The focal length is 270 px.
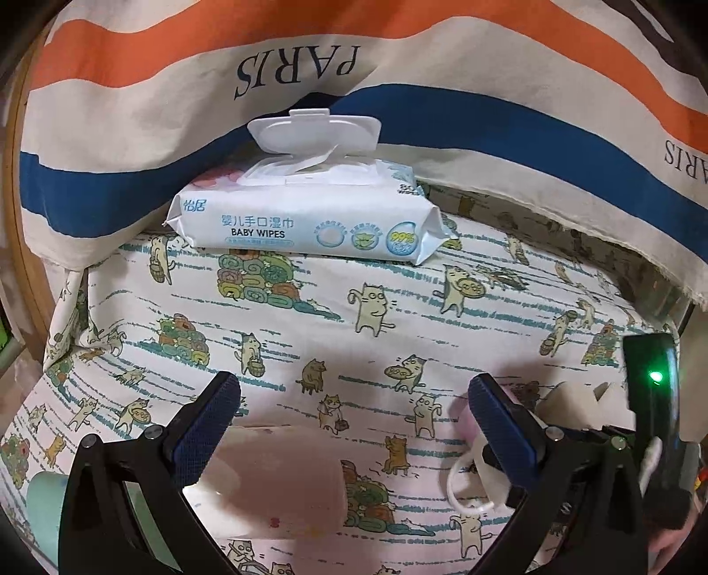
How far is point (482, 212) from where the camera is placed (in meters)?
0.319

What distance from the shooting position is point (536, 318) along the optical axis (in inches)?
8.38

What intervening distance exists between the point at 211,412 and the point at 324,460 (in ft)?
0.265

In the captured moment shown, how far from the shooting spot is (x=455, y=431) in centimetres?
24.5

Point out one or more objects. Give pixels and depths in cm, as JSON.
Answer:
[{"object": "baby wipes pack", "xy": [309, 221], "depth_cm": 17.4}, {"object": "pale pink cup", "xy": [282, 481], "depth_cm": 11.7}]

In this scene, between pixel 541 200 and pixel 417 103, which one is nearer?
pixel 417 103

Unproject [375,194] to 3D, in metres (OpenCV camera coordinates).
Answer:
(0.015, -0.068, 0.174)

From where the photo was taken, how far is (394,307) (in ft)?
0.706

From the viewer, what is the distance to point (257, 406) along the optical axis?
240 millimetres

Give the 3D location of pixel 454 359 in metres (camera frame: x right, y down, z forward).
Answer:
(0.096, 0.060, 0.238)

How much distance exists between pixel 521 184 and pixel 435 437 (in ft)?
0.885

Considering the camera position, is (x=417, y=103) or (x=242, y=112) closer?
(x=242, y=112)

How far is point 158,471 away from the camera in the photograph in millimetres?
47

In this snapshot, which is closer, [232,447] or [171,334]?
[232,447]

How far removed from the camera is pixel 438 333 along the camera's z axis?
0.224m

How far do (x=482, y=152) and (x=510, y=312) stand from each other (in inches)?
6.21

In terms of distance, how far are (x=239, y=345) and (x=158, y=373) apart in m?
0.119

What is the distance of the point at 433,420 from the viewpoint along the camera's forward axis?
0.839 feet
